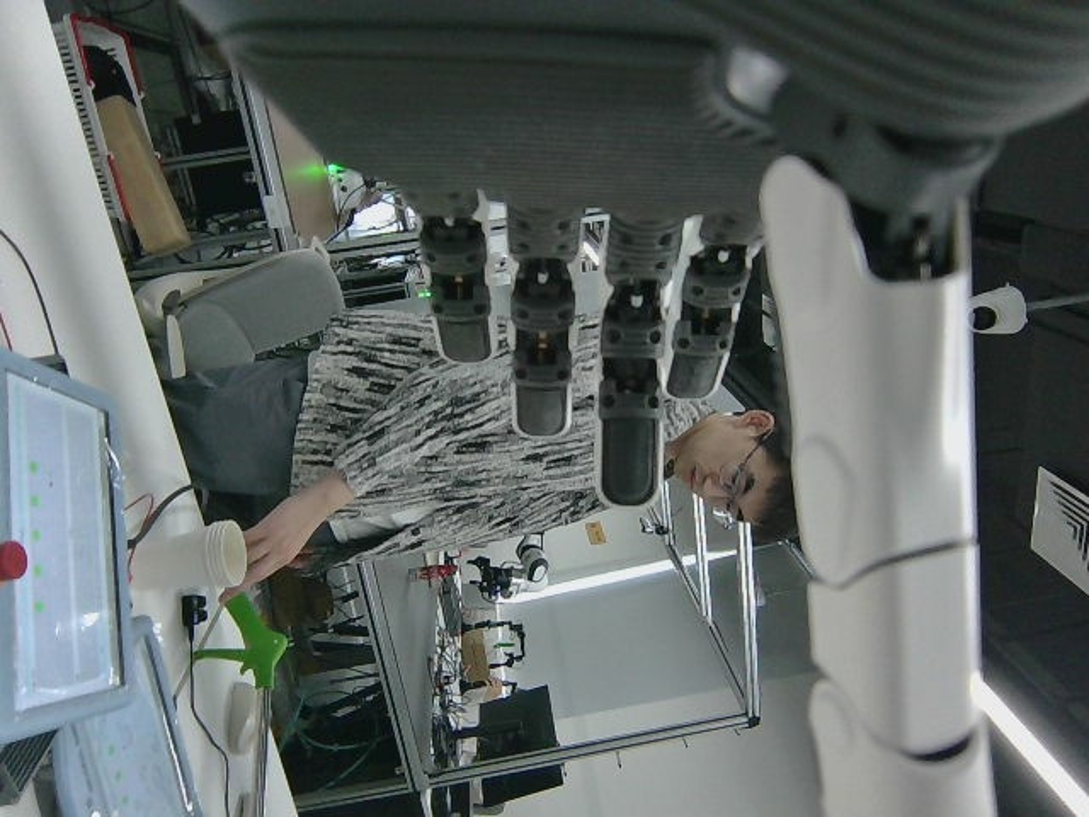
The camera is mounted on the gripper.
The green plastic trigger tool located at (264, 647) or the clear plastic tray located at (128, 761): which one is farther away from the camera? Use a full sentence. Out of the green plastic trigger tool located at (264, 647) and the clear plastic tray located at (128, 761), the one further from the camera is the green plastic trigger tool.
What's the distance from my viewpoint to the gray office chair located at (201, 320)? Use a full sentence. Measured from the camera, the gray office chair located at (201, 320) is 1623 millimetres away.
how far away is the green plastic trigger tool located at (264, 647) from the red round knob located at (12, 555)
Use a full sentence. Measured point to point, the red round knob located at (12, 555) and the green plastic trigger tool located at (264, 647) are 598 millimetres apart.
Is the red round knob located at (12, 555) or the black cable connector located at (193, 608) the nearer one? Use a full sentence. The red round knob located at (12, 555) and the black cable connector located at (193, 608) differ in depth, and the closer of them is the red round knob.
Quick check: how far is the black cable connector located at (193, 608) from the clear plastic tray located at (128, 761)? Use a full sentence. Measured in 3D, the distance from the black cable connector located at (193, 608) to the clear plastic tray located at (128, 761) is 268 millimetres.
